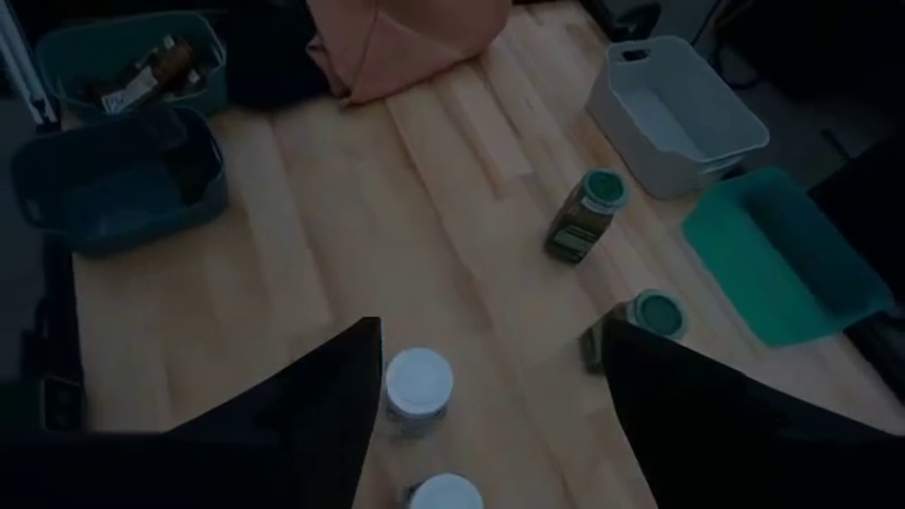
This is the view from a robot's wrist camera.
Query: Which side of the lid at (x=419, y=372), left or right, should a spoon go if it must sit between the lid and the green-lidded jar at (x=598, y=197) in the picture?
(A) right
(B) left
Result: A
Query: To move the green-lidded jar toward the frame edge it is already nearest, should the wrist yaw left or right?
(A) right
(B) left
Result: B
